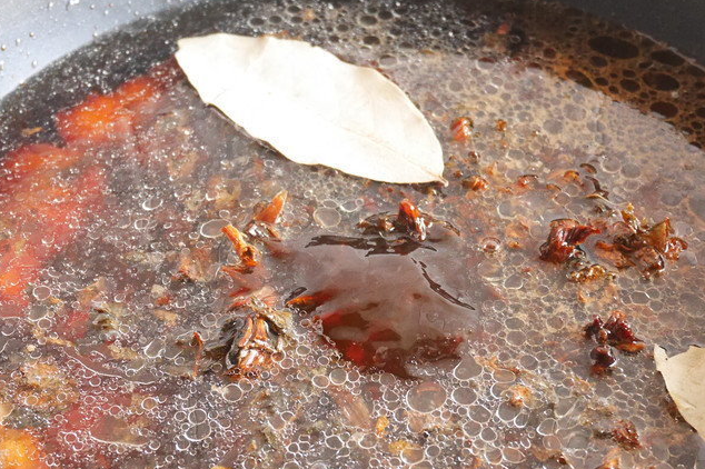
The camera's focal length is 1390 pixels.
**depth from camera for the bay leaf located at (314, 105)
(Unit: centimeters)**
About 35.1 cm

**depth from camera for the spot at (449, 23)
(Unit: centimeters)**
About 37.9 cm

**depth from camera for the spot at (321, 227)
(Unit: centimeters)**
About 32.4 cm

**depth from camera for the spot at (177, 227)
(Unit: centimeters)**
About 32.6 cm

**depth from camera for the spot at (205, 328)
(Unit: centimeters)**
About 30.7 cm

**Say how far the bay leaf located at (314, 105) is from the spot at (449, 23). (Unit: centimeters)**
About 5.3 cm

